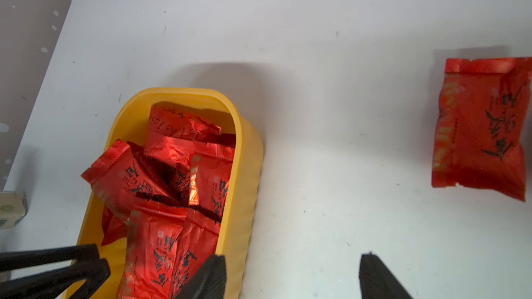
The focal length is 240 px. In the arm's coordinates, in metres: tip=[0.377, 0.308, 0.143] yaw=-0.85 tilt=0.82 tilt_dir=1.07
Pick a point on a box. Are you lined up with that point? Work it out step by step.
Box: pixel (247, 176)
Where the gripper would land if lowered straight down: (343, 234)
Gap right in the image: about -0.073 m
Gap up in the image: about 0.044 m
Image right, in the arm's axes = (cos(yaw), sin(yaw)) = (cos(-0.85), sin(-0.85)) = (0.660, -0.751)
Image up, in the arm's axes = (-sin(yaw), cos(yaw)) = (0.751, 0.660)
Move = gap right * image right + gap up * image up = -0.073 * (0.660, -0.751) + 0.044 * (0.751, 0.660) = (-0.015, 0.084) m
New position = tip + move = (0.377, 0.308) + (-0.015, 0.084) = (0.362, 0.392) m
Distance to move = sqrt((-0.015)^2 + 0.084^2) = 0.085 m
Lined up (within 0.02 m)? 0.085 >= 0.02, so no
